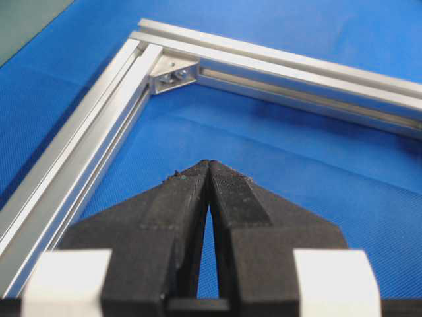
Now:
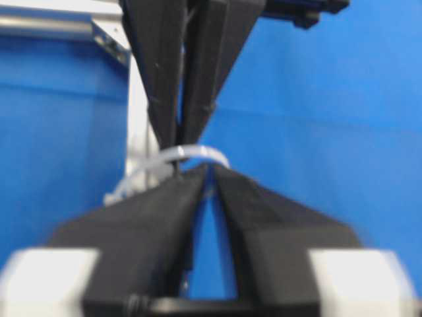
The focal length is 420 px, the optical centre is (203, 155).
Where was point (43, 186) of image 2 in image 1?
[396, 291]
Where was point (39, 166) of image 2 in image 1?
[389, 267]
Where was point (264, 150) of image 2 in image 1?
out of view
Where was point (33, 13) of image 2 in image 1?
[378, 105]
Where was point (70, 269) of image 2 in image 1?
on the gripper
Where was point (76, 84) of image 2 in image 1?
[412, 182]
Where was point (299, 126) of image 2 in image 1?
out of view
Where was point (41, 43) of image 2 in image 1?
[373, 133]
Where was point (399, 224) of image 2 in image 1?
out of view
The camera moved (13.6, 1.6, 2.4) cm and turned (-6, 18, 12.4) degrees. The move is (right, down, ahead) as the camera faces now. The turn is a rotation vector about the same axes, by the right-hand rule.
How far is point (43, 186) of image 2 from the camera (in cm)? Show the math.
Match in image 1: (396, 291)
Lens distortion: small
Without the rotation = (396, 291) rotated by (6, -18, -12.4) degrees = (267, 208)
Parallax in x = 267 - 43 = 224 px
Pixels from centre = 267 - 203 = 64 px
Depth = (focal length * move right - pixels from centre * move ahead) / parallax = (420 * 13.6 - 64 * 2.4) / 224 = (5712 - 153.6) / 224 = 5558.4 / 224 = 24.8 cm
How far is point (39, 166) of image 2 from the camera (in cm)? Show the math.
Match in image 1: (389, 267)
Lens distortion: small
Without the rotation = (389, 267) rotated by (6, -18, -12.4) degrees = (258, 189)
Parallax in x = 258 - 39 = 219 px
Pixels from centre = 258 - 203 = 55 px
Depth = (focal length * move right - pixels from centre * move ahead) / parallax = (420 * 13.6 - 55 * 2.4) / 219 = (5712 - 132) / 219 = 5580 / 219 = 25.5 cm
